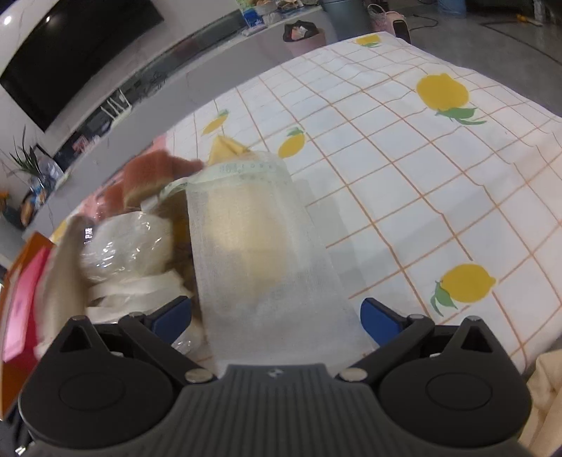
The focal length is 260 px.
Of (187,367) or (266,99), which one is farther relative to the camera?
(266,99)

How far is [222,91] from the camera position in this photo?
1391 millimetres

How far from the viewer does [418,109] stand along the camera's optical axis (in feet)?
0.798

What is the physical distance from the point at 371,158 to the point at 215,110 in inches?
12.78

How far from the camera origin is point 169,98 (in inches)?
51.94

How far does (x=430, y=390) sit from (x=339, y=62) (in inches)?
18.35

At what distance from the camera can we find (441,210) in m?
0.178

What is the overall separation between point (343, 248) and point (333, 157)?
0.340ft

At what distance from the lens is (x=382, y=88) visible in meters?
0.288

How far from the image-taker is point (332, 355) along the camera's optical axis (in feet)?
0.427

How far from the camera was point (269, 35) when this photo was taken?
1190mm

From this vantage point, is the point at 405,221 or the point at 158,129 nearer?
the point at 405,221

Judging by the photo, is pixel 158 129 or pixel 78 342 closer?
pixel 78 342

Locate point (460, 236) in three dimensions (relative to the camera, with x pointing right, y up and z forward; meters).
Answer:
(0.136, 0.000, 0.162)

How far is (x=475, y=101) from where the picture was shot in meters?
0.215

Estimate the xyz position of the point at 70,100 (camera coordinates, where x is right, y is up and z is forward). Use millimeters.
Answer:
(-1389, 908, 1168)

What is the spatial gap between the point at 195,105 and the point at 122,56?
0.660m

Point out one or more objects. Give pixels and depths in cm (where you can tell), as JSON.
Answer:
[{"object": "brown plush toy", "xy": [151, 176]}, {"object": "lemon-print cloth", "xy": [422, 158], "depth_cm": 21.0}, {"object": "white mesh pouch", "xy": [260, 253]}]
